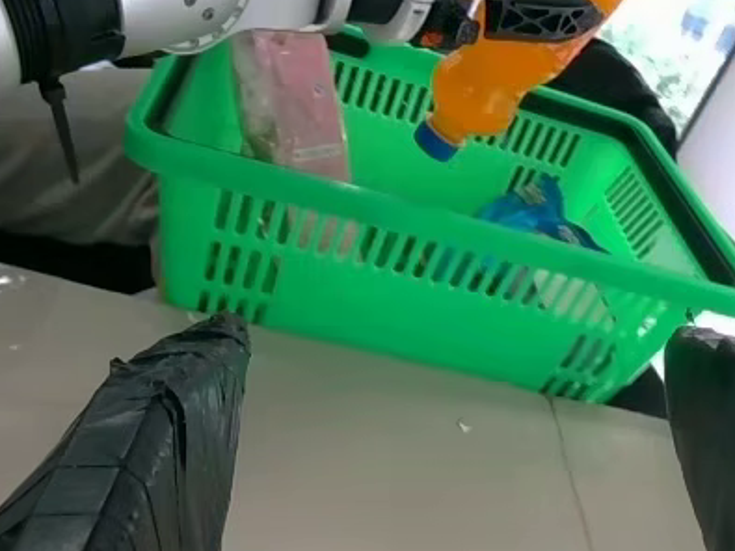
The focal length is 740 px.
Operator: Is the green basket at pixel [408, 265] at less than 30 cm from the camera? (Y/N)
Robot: N.
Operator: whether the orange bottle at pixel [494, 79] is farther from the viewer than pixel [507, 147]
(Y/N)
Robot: N.
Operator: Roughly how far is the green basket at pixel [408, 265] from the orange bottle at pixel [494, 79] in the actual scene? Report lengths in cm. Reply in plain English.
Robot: Just about 12.4 cm.
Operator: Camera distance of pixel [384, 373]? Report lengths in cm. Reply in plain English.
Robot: Estimated at 49.9 cm.
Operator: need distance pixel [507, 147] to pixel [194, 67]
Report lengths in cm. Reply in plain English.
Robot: Just about 33.0 cm.
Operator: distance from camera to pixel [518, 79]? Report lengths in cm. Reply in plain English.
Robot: Depth: 40.4 cm.
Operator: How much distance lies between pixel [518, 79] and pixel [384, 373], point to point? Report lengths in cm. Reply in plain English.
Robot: It's about 21.1 cm.
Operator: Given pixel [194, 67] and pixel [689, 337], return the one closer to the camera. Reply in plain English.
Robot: Closer: pixel [689, 337]
